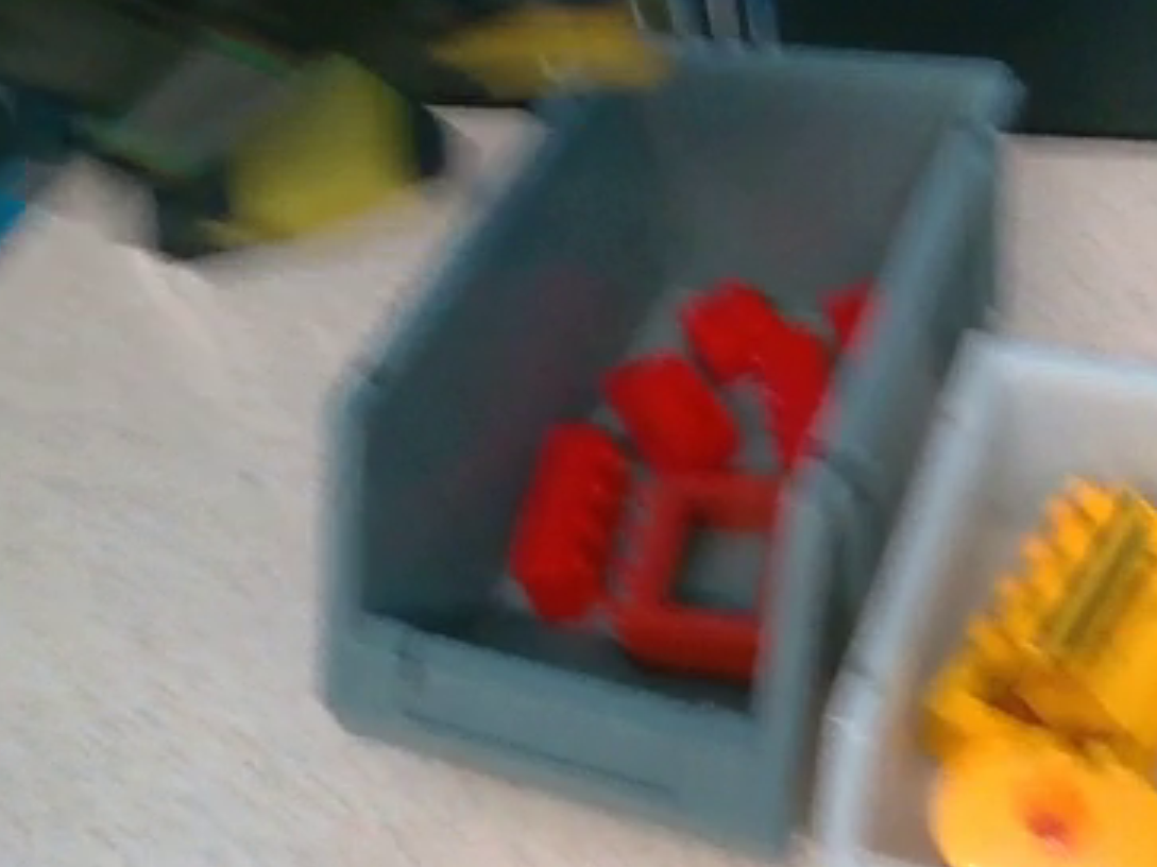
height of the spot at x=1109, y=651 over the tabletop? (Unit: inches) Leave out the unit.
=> 2.1
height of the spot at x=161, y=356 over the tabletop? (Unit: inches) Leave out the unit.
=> 0.0
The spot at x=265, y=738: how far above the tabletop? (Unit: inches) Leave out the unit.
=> 0.0
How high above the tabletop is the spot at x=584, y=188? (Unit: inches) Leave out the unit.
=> 3.4
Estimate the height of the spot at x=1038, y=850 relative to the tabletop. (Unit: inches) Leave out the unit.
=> 2.1
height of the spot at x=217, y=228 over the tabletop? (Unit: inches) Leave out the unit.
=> 8.5
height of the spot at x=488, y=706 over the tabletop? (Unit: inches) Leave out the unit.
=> 2.1
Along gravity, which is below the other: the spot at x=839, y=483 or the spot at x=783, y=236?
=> spot at x=783, y=236
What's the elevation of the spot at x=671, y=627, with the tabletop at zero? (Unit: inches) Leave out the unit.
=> 1.2
